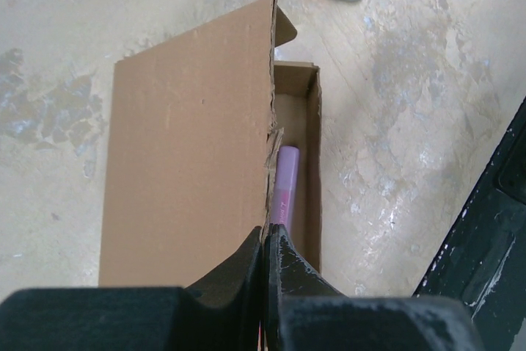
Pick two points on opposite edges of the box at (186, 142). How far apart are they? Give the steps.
Real size ≈ 20.2 cm
Opposite edges: (109, 143), (319, 141)
Size in pixels = √((319 − 109)² + (143 − 141)²) = 210 px
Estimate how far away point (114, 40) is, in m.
0.358
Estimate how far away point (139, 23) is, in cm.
36.1
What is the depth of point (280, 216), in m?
0.329
